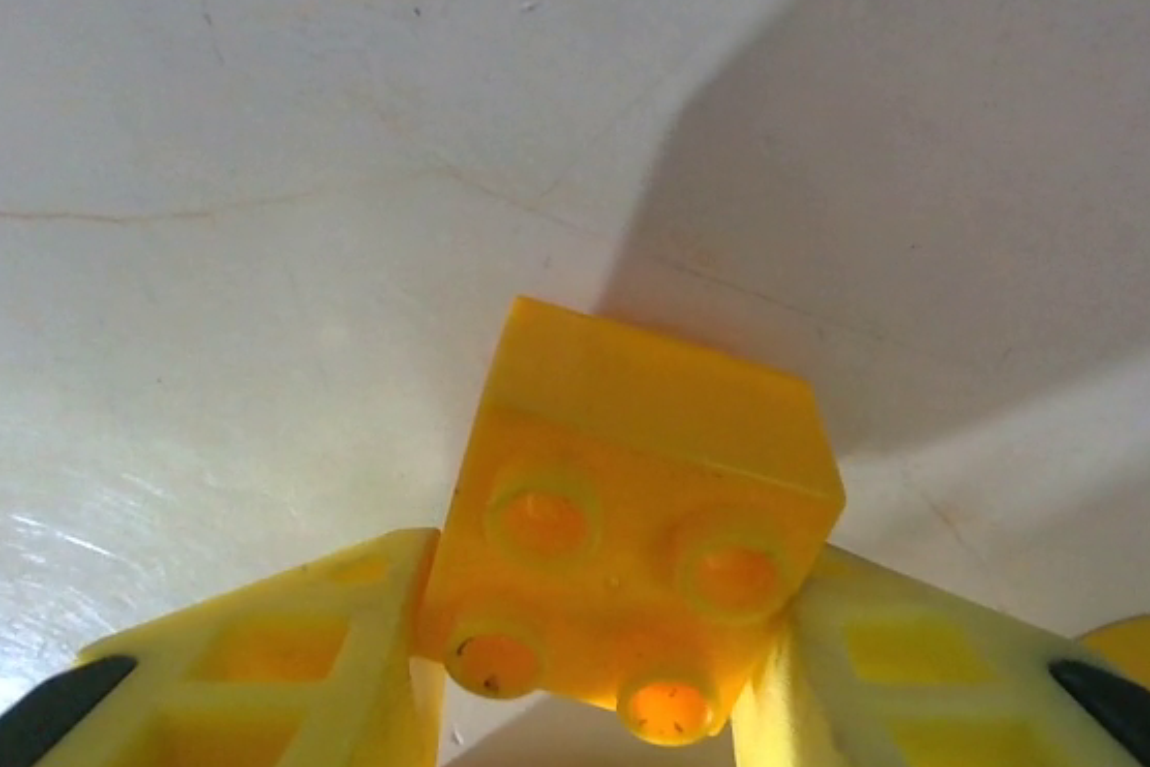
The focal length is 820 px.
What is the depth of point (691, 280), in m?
0.085
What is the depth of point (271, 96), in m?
0.079
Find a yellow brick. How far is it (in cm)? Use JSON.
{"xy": [633, 499], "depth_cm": 7.0}
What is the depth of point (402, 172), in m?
0.082
